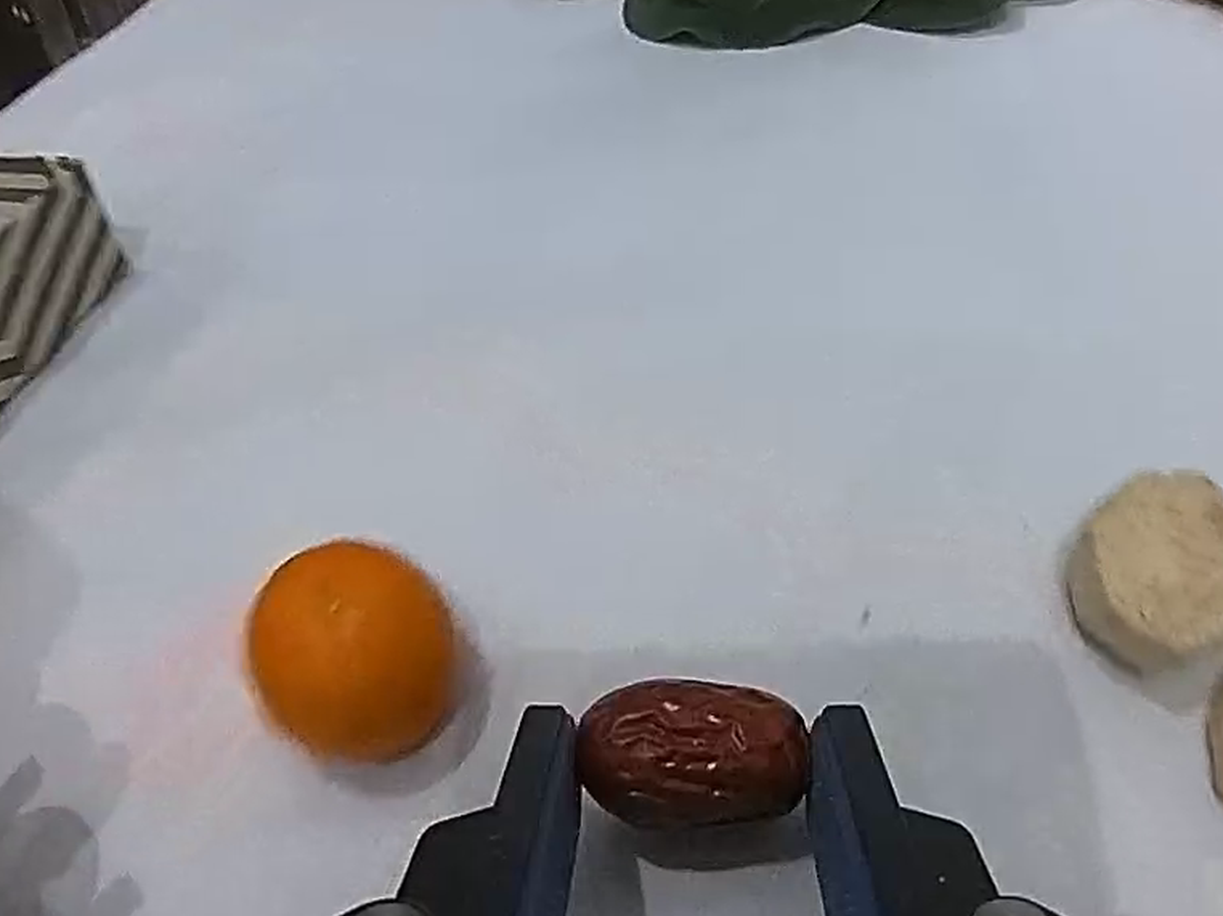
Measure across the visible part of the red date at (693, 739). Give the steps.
Physical size ≈ 1.9 cm
Opposite edges: (693, 679), (693, 828)
Apparent size = 828 − 679 = 149 px
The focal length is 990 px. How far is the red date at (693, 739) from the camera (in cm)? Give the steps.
Distance from the camera = focal length × physical size / apparent size = 990 × 1.9 / 149 = 12.6 cm
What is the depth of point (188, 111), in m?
0.288
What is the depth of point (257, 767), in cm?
14.0
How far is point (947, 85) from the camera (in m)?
0.248
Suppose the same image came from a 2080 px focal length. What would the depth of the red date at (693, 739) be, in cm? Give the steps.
Distance from the camera = focal length × physical size / apparent size = 2080 × 1.9 / 149 = 26.5 cm
